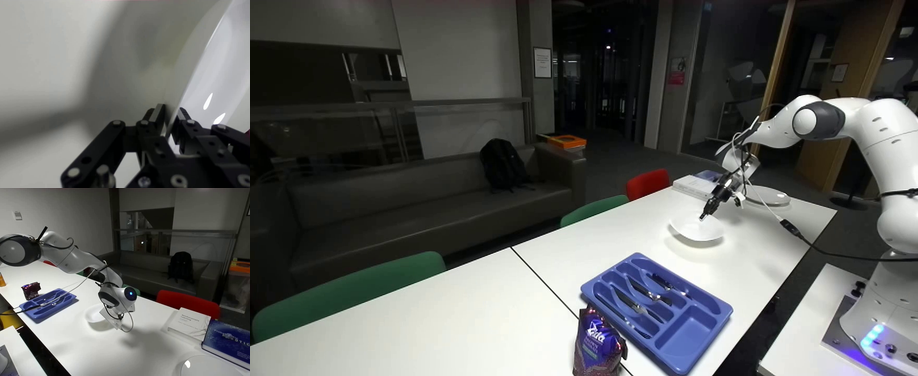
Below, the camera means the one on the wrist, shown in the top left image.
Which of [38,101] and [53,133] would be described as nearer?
[38,101]

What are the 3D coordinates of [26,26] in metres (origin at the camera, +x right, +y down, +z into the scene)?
(-0.058, -0.040, 0.107)

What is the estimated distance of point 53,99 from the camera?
140mm

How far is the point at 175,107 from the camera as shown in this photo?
14.0 cm

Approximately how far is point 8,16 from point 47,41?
2.3 centimetres

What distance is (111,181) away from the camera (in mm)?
85

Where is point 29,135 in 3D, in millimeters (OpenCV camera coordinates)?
(-76, 33, 143)

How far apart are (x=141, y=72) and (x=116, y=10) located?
6.8cm

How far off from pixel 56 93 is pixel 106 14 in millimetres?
71

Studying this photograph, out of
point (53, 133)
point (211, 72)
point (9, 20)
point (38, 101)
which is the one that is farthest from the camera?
point (211, 72)

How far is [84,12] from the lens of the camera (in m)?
0.122

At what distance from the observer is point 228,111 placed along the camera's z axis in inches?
9.55

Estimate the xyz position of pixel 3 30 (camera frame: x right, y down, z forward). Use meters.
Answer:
(-0.068, -0.035, 0.101)

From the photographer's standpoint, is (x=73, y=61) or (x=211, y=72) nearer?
(x=73, y=61)

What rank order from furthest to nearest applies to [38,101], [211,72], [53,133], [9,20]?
[211,72] > [53,133] > [38,101] > [9,20]

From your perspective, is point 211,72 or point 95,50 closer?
point 95,50

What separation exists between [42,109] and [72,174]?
2.92 inches

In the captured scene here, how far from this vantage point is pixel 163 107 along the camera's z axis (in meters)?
0.160

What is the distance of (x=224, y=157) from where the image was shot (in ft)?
0.272

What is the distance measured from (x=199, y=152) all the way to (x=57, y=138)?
0.394 feet

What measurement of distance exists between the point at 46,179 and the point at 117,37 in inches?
5.98

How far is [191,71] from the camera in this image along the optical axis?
0.127m

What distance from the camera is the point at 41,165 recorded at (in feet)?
0.545
